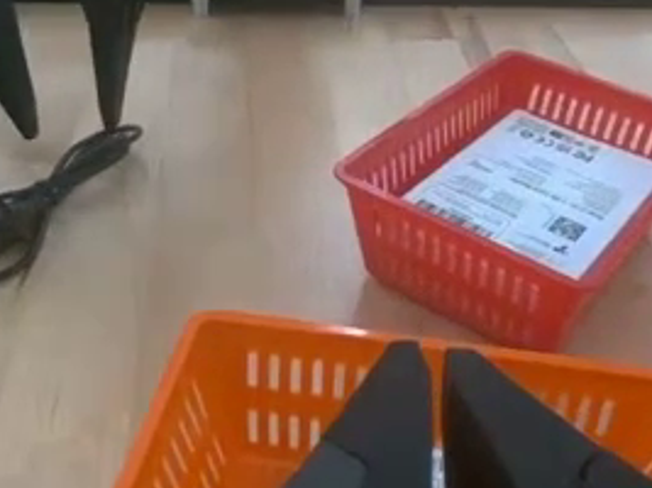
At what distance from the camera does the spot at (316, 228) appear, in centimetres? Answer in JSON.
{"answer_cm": 38.7}

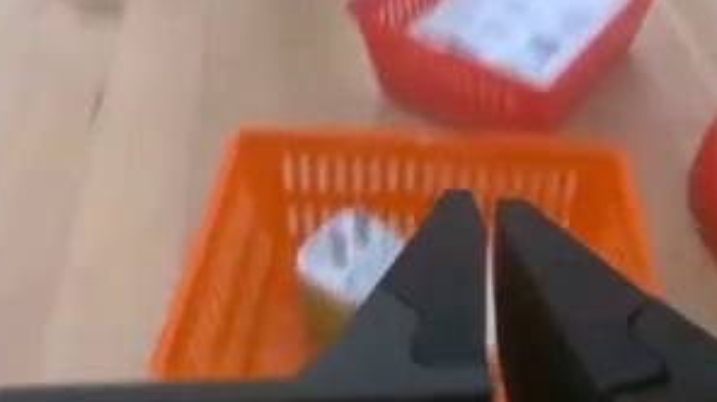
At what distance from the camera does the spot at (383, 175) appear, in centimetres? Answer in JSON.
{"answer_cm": 32.2}

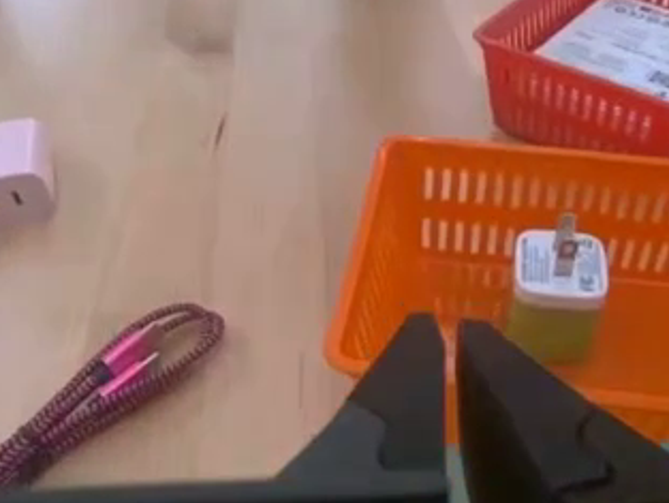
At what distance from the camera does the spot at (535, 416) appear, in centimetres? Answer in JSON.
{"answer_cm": 7.2}

